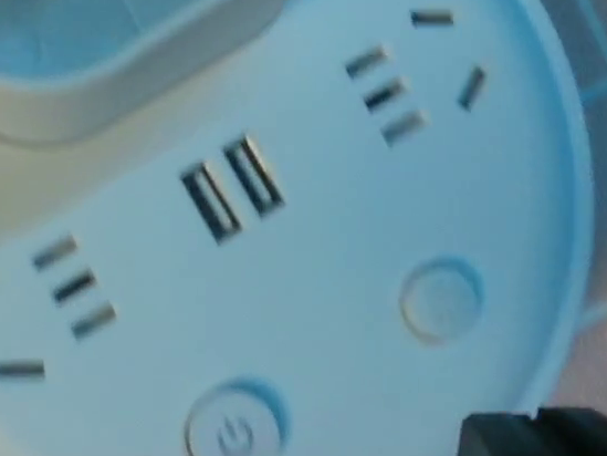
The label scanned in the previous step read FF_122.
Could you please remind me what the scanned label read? It read FF_122.
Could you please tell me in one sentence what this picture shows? It is a close-up of a pale, rounded electrical panel with two USB ports, several socket slots and two round buttons.
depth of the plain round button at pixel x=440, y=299 0.176 meters
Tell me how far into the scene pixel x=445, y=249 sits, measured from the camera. 0.177 meters
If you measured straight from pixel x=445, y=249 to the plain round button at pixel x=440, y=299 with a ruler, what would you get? 0.009 meters
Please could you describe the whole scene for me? A pale plastic panel with a curved edge fills most of the view, tinted by bluish light. It has a pair of USB ports between two groups of socket slots, with a button marked with a power symbol and a plain round one below. A raised rounded rim is at the top left, and a dark object, probably part of the gripper, pokes in at the bottom right.
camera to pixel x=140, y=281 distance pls 0.160 meters
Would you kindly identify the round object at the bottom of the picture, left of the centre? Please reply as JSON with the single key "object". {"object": "power button"}
